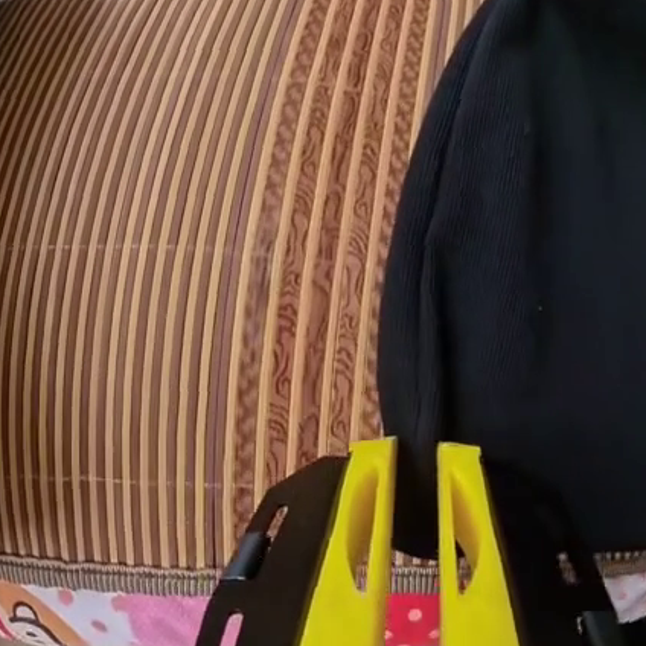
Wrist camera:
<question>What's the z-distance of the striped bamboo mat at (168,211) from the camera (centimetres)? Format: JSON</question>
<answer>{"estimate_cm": 21.0}</answer>
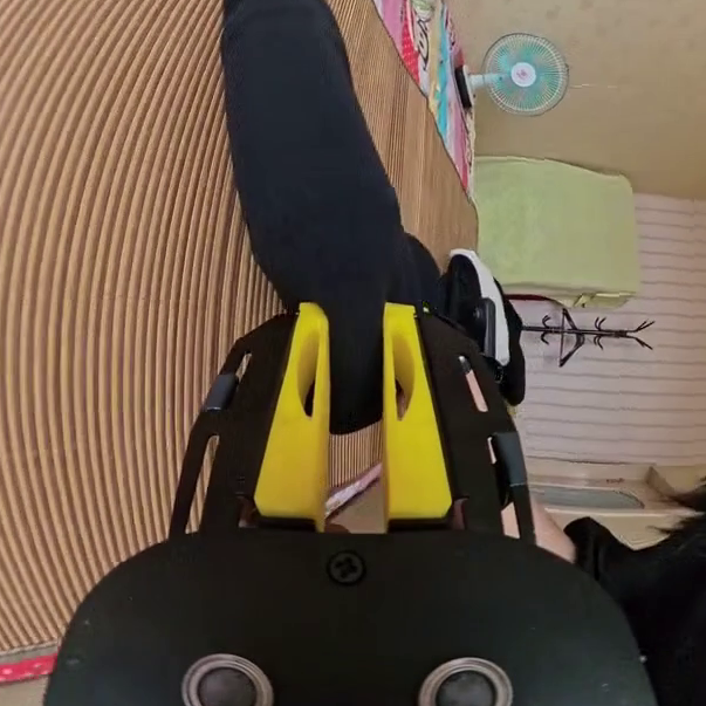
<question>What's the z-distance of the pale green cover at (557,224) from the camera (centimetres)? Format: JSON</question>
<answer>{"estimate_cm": 225.9}</answer>
